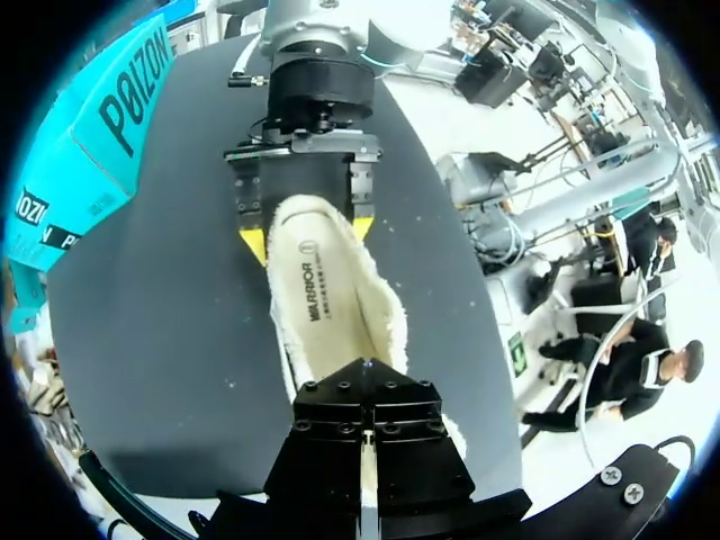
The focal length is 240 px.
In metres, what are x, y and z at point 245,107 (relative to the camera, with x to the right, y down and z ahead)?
(-0.171, -0.235, 0.229)

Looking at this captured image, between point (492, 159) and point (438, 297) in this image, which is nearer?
point (438, 297)

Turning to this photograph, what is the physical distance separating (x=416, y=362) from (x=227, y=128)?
0.368 meters

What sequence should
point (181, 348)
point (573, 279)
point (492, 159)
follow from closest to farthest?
point (181, 348)
point (492, 159)
point (573, 279)

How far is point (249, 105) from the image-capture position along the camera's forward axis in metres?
0.231

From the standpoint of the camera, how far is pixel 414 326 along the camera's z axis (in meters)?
0.250

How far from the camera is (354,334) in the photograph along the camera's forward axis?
0.205 meters

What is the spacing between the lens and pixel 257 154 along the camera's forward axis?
15.2cm

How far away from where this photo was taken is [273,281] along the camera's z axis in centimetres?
16.4

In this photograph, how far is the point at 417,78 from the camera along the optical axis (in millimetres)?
1364

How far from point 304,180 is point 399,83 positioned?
1775mm

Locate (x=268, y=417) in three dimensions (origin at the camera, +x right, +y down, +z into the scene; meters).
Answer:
(-0.101, 0.137, 0.190)

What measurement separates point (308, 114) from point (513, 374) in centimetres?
163.7

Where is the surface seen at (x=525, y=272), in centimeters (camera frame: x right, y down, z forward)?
(71.2, -2.8, 92.6)

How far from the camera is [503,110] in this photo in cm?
174.4

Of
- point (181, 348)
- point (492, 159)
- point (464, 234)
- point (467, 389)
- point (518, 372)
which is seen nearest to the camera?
point (181, 348)

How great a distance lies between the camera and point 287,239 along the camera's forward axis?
0.199 metres

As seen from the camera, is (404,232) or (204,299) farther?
(404,232)

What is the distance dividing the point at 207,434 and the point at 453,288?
1.076 ft

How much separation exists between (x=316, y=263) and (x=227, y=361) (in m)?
0.130

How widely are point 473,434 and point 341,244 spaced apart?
0.298 m

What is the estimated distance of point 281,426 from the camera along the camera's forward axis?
192 mm

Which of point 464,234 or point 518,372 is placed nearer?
point 464,234
